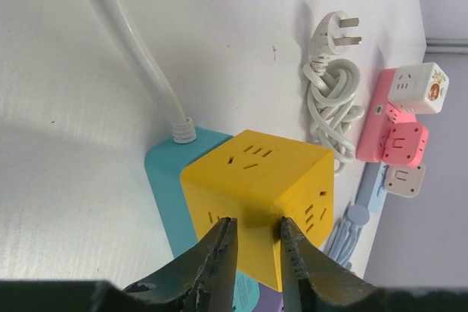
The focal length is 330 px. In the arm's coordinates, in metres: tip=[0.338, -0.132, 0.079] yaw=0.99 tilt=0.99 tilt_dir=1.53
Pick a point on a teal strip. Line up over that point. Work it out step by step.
Teal strip: pixel (165, 189)
Going straight down, the gripper lands at: (248, 221)
Offset right in the picture ≈ 0.005 m, ignoring height (the point only appears left of the landing spot because of the viewpoint)
Offset up in the picture ≈ -0.006 m, ignoring height (the point only appears above the landing spot because of the viewpoint)
Picture right, in the arm's axes = (cos(yaw), sin(yaw)) = (cos(0.99), sin(0.99)) = (0.549, 0.836)
Picture up, in the arm's axes = (-sin(yaw), cos(yaw)) = (-0.836, 0.549)
Move = offset right · picture right + offset up · picture up = 0.005 · (0.549, 0.836) + (-0.006) · (-0.836, 0.549) = (0.008, 0.001) m
Target = tip + move = (0.338, -0.132) + (0.008, 0.001) = (0.346, -0.131) m
Length of the move = √(0.008² + 0.001²) = 0.008 m
Lined up before the move (within 0.02 m)? 0.008 < 0.02, so yes
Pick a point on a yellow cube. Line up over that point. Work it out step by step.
Yellow cube: pixel (260, 181)
Going straight down, the gripper lands at: (248, 221)
Offset right in the picture ≈ 0.015 m
Offset up in the picture ≈ 0.013 m
Picture right, in the arm's axes = (cos(yaw), sin(yaw)) = (cos(0.99), sin(0.99)) = (0.549, 0.836)
Picture up, in the arm's axes = (-sin(yaw), cos(yaw)) = (-0.836, 0.549)
Move = offset right · picture right + offset up · picture up = 0.015 · (0.549, 0.836) + 0.013 · (-0.836, 0.549) = (-0.003, 0.020) m
Target = tip + move = (0.338, -0.132) + (-0.003, 0.020) = (0.335, -0.112) m
Length of the move = √((-0.003)² + 0.020²) = 0.02022 m
Lined up before the move (within 0.02 m)? 0.02022 ≥ 0.02, so no
